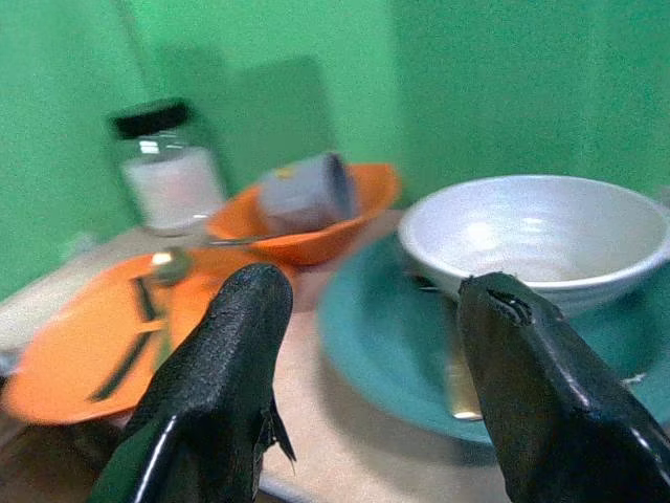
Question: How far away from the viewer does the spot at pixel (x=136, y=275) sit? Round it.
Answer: Approximately 0.44 m

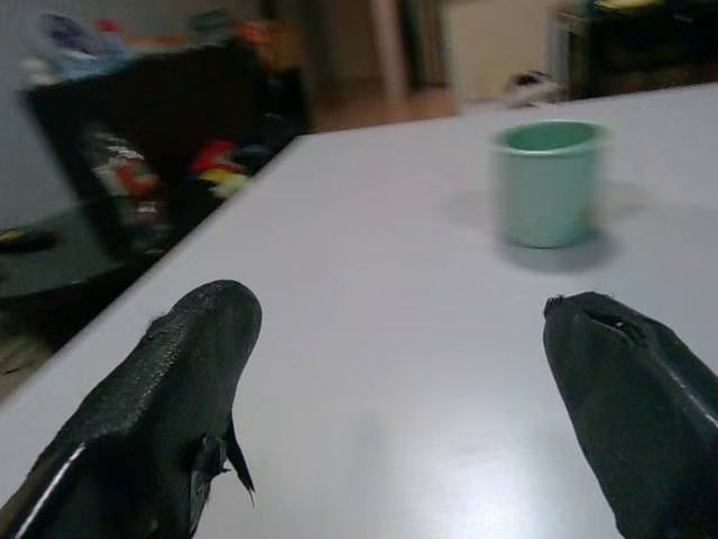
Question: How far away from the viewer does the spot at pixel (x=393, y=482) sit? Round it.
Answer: Approximately 0.21 m

